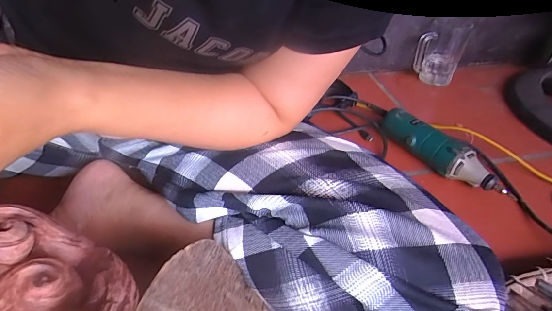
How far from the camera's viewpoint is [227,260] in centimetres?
28.6

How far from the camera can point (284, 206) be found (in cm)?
28.9

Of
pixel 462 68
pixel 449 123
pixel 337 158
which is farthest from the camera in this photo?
pixel 462 68

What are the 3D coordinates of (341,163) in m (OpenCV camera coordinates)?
(0.059, 0.007, 0.300)

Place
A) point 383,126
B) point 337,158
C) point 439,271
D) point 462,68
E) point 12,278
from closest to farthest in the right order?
point 12,278 → point 439,271 → point 337,158 → point 383,126 → point 462,68

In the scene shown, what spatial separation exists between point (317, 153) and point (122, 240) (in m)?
0.227

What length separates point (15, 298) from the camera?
0.530 ft

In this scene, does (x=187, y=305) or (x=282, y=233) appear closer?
(x=187, y=305)

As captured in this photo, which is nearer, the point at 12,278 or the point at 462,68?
the point at 12,278

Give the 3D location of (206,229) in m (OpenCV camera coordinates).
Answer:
(-0.071, 0.075, 0.340)

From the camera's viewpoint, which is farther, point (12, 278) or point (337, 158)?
point (337, 158)

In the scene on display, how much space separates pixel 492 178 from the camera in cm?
44.8

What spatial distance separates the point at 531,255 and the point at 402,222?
0.231 metres

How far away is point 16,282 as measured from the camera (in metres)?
0.164

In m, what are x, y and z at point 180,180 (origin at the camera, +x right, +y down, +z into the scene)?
(-0.103, 0.027, 0.360)

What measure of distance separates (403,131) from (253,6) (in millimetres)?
398

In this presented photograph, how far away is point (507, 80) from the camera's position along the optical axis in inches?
27.90

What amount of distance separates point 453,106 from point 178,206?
61.0 centimetres

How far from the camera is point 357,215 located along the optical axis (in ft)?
0.845

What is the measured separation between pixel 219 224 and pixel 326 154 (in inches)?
4.82

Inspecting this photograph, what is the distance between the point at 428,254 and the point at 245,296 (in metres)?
0.154

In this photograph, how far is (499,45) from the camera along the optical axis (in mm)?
733

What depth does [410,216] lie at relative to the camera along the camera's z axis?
0.835 feet
